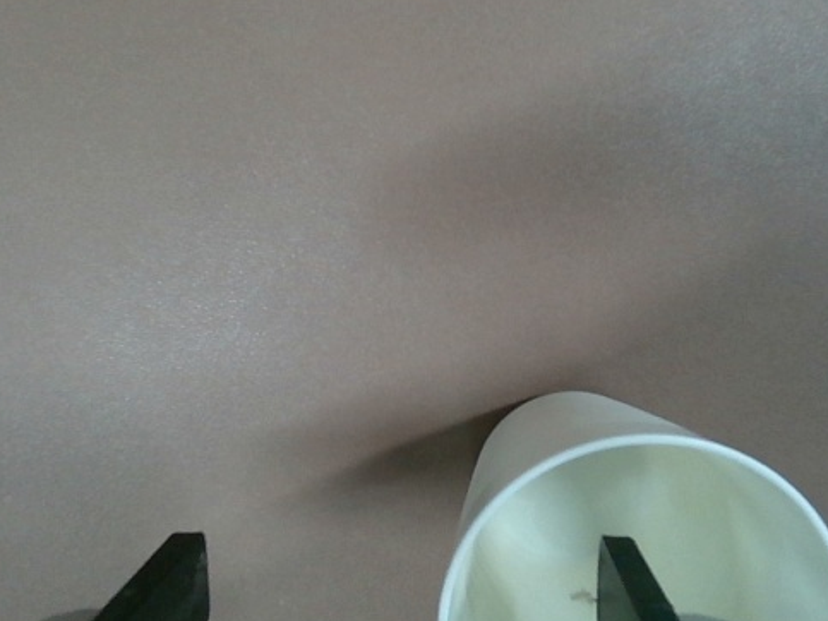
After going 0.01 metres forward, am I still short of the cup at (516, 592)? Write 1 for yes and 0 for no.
1
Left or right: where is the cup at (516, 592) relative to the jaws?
Right.
